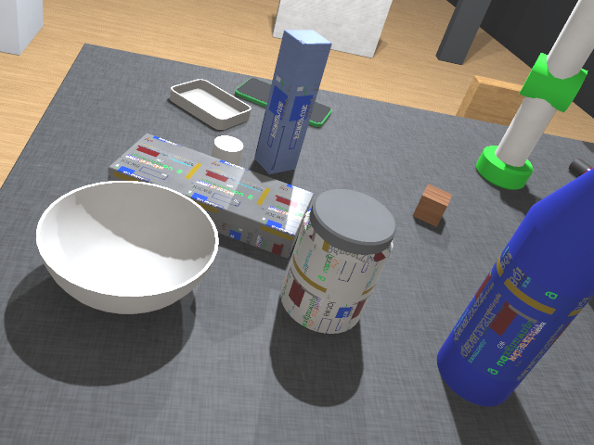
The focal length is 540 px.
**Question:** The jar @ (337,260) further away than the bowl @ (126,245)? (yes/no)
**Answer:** no

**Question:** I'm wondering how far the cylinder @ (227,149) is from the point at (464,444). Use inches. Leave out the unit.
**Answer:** 16.7

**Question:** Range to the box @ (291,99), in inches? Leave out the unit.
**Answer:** 25.9

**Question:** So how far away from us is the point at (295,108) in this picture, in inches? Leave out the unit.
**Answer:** 26.4

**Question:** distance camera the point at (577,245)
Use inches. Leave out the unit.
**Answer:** 15.5

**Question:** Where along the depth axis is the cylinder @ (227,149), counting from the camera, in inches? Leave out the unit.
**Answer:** 26.9

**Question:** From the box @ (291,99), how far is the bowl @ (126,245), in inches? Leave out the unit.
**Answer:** 10.4

